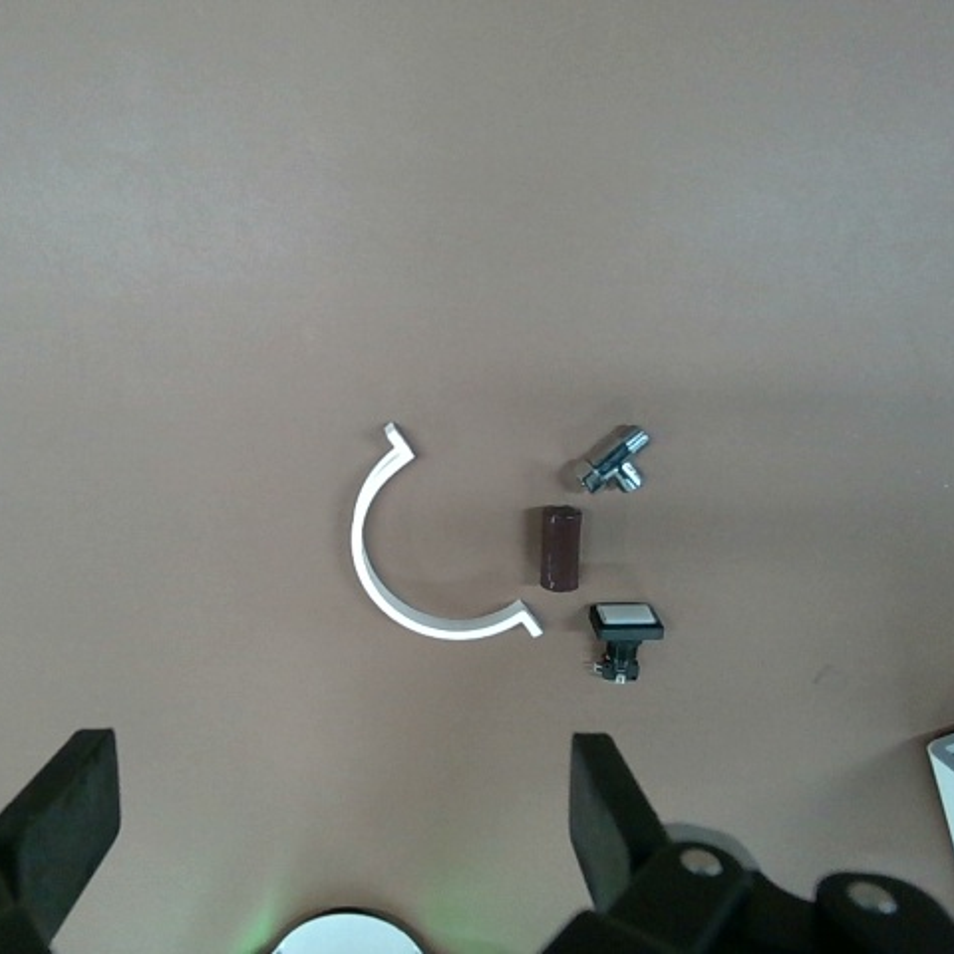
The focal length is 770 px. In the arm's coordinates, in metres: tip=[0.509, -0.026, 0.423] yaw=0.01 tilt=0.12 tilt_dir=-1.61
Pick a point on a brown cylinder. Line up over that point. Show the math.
Brown cylinder: pixel (559, 521)
Going straight down, the gripper lands at: (381, 448)
Error right in the image ≈ 0.131 m
Error up in the image ≈ -0.054 m
Image right, in the arm's axes = (cos(yaw), sin(yaw)) = (cos(0.01), sin(0.01)) = (1.000, 0.010)
Image up, in the arm's axes = (-sin(yaw), cos(yaw)) = (-0.010, 1.000)
Move = error right × image right + error up × image up = 0.131 × (1.000, 0.010) + (-0.054) × (-0.010, 1.000) = (0.132, -0.053) m
Target = tip + move = (0.509, -0.026) + (0.132, -0.053) = (0.641, -0.079) m
Distance to move = √(0.132² + (-0.053)²) = 0.142 m
Lined up to begin with (within 0.02 m)? 0.142 ≥ 0.02, so no
